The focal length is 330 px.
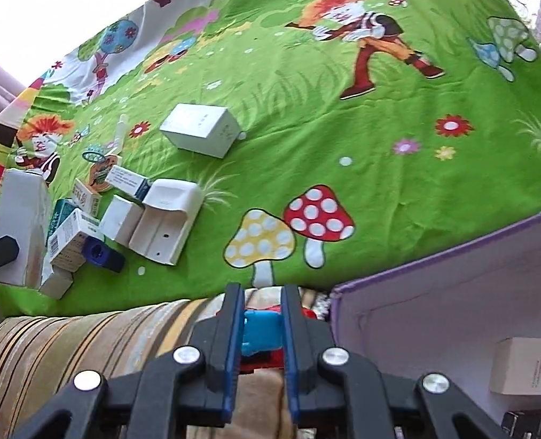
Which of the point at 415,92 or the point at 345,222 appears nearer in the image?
the point at 345,222

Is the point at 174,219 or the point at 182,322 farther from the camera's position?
the point at 174,219

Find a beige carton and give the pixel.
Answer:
[539,366]

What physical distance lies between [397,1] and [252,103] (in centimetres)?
26.7

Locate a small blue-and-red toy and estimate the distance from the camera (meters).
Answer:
(261, 331), 0.107 meters

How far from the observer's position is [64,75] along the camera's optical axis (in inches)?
24.51

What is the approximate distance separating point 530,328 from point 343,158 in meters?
0.237

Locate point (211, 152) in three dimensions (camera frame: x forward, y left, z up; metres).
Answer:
(0.340, 0.062, 0.071)

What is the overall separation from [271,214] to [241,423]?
0.181 meters

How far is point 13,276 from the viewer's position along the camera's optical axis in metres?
0.183

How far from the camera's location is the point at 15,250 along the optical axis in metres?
0.187

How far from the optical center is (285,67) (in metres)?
0.381

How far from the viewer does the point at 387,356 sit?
0.856ft

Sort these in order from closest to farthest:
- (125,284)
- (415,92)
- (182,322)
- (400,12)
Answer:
(182,322) < (415,92) < (125,284) < (400,12)

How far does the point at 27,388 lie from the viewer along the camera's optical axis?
203mm

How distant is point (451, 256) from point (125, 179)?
1.095 feet

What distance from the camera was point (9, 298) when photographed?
391 mm

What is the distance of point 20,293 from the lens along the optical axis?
0.390m

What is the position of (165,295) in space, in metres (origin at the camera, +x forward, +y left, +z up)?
(0.300, 0.100, -0.073)
